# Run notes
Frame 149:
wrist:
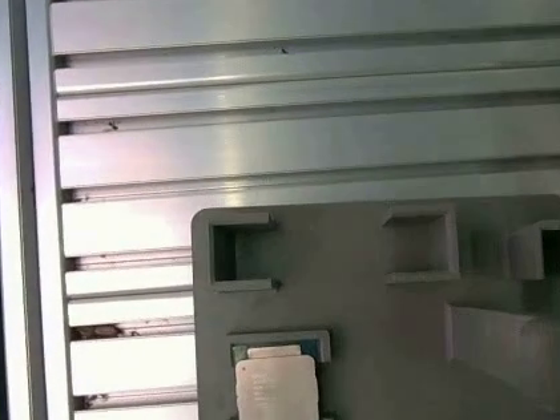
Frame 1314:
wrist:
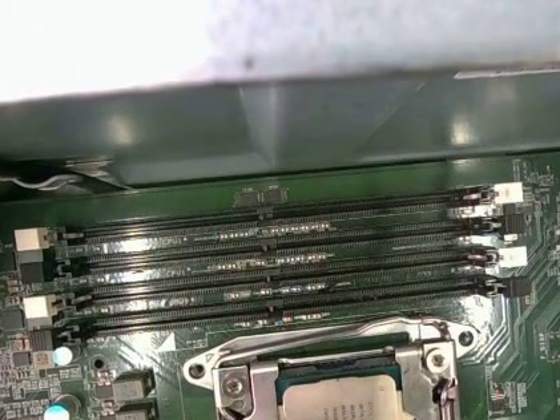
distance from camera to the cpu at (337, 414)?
about 0.17 m
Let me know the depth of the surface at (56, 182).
about 0.16 m
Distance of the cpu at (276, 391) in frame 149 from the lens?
about 0.27 m
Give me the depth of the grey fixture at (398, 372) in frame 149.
about 0.29 m
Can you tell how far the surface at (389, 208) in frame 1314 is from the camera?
about 0.18 m
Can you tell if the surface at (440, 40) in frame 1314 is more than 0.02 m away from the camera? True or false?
true
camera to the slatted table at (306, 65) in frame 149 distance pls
about 0.32 m
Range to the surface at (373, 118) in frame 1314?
about 0.11 m
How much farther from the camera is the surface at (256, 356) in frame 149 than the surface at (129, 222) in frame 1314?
0.10 m
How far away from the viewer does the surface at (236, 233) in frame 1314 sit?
about 0.18 m
